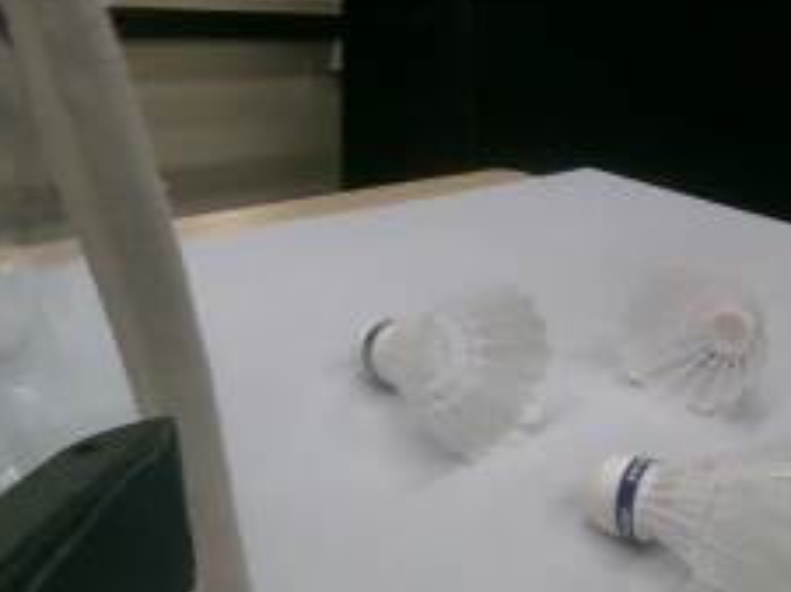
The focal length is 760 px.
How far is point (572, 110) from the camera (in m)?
1.080
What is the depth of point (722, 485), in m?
0.205
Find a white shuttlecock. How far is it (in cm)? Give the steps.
Location: (463, 359)
Opposite edges: (404, 395), (547, 349)
Size in the image = √((547 - 404)² + (395 - 349)²) = 150 px
True size ≈ 5.9 cm
Depth = focal length · true size / size in the image = 760 · 5.9 / 150 = 29.9 cm
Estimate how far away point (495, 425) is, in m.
0.288
